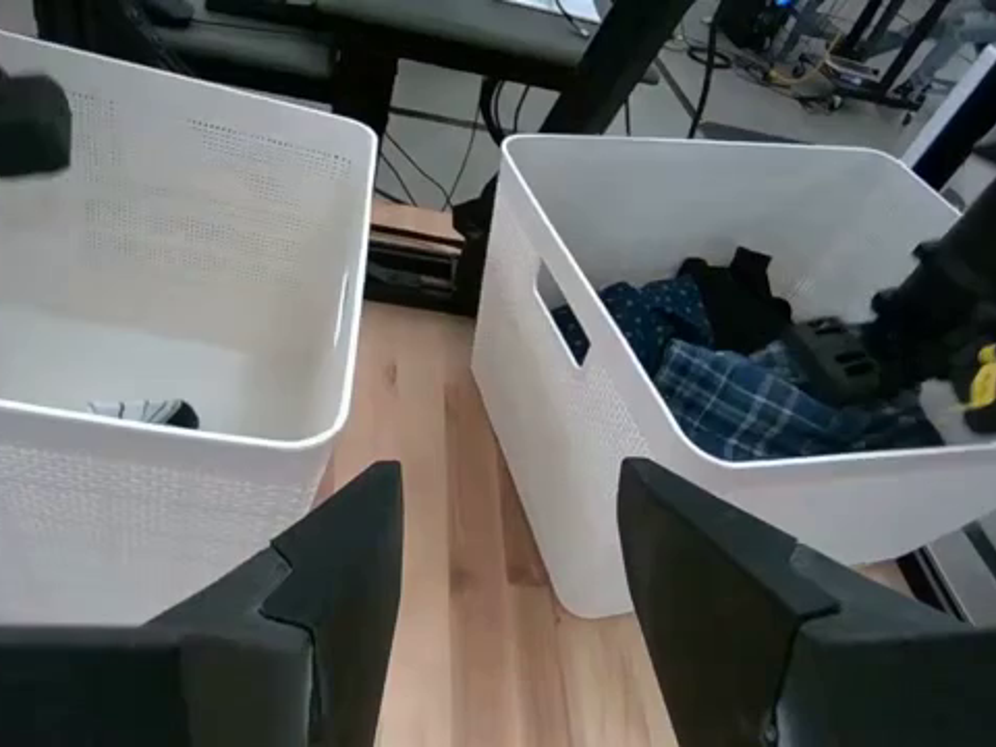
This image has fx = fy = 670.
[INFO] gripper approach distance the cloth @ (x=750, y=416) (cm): 33.5
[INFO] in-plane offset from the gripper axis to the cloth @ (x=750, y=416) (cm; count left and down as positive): -20.6, 13.6
